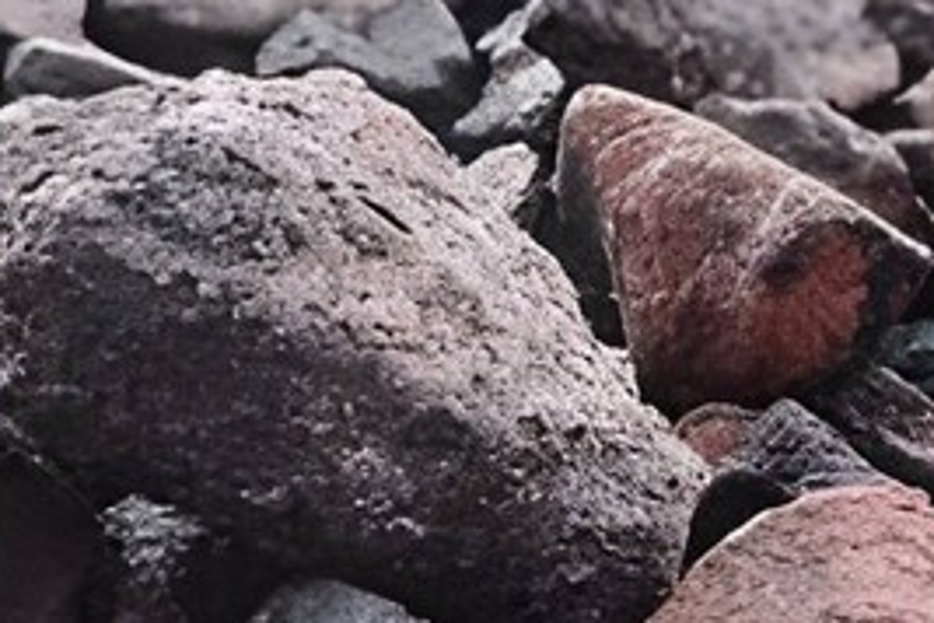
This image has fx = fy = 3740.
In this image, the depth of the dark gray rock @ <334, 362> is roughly 1.3 m.
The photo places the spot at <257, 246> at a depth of 1.3 m.
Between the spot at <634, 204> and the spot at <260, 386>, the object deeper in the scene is the spot at <634, 204>.
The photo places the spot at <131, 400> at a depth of 1.2 m.
